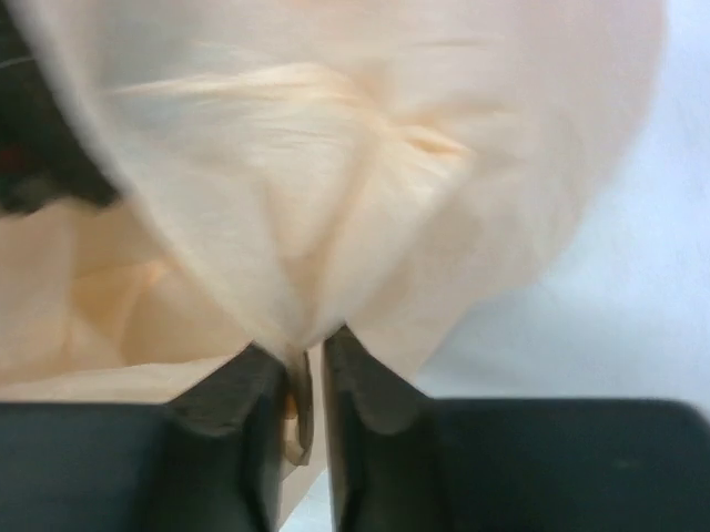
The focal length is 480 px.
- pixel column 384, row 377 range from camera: 3.7 in
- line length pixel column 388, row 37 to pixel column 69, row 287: 8.1 in
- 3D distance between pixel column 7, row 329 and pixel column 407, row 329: 8.0 in
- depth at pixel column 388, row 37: 9.2 in
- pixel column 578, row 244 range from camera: 9.3 in
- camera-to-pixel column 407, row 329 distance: 9.4 in
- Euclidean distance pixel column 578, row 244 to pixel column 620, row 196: 1.1 in
